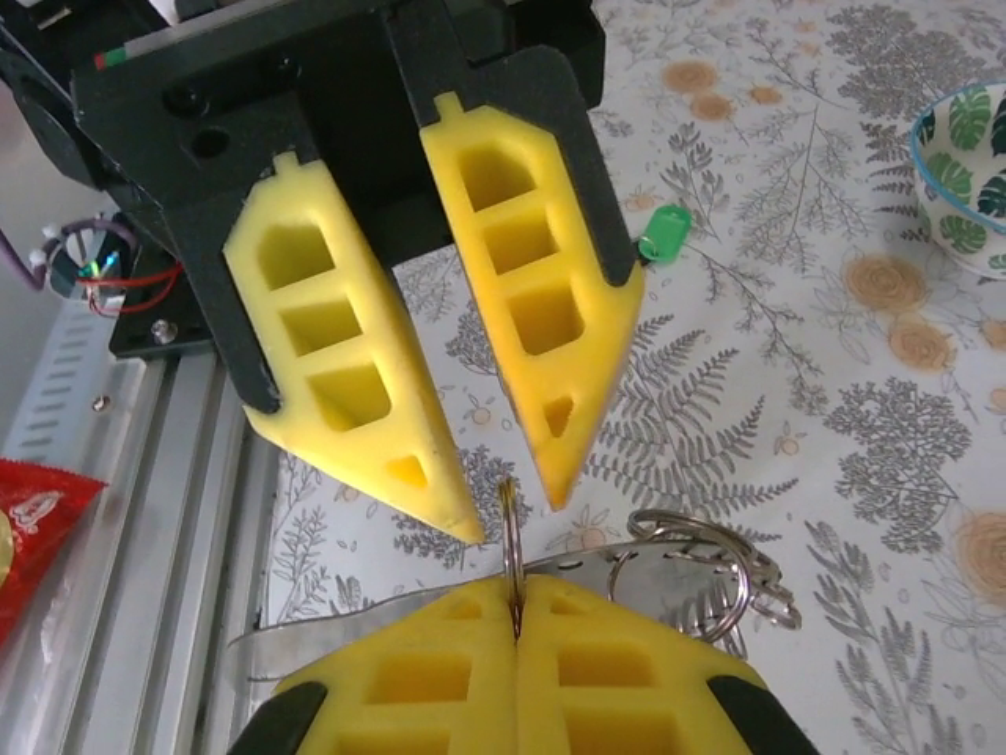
open gripper how much for the green tag near x=665, y=235?
A. 0.2 inches B. 0.5 inches C. 0.9 inches D. 1.7 inches
Answer:
C
How far is the leaf-patterned bowl from where the picture was taken?
A. 18.2 inches B. 12.8 inches
Answer:
B
How far back from the lens is the green tag near x=665, y=235?
A. 3.6 inches B. 7.1 inches C. 13.8 inches D. 1.9 inches
Answer:
C
What's the straight distance from the leaf-patterned bowl near x=959, y=137 over to the green tag near x=665, y=235?
A. 6.3 inches B. 9.3 inches
Answer:
A
